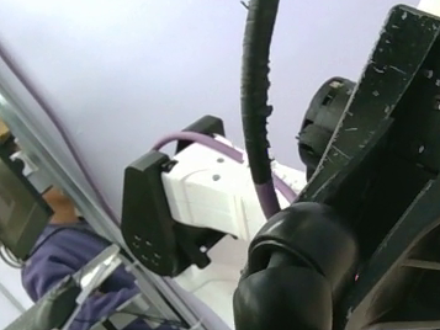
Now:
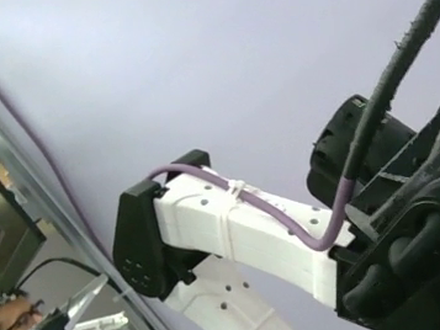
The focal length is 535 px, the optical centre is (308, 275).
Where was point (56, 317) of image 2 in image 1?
[69, 286]
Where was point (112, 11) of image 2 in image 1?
out of view
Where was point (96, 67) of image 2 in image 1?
[102, 28]
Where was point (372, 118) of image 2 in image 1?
moved
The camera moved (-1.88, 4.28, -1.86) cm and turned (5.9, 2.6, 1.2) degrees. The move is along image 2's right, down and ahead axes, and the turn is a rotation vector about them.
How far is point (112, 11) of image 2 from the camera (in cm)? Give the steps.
Same point in image 1: out of view, so can't triangulate
Depth by eye ≈ 74.4 cm
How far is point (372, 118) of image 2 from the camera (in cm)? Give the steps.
Same point in image 1: it moved, so can't triangulate
Depth by eye ≈ 21.1 cm
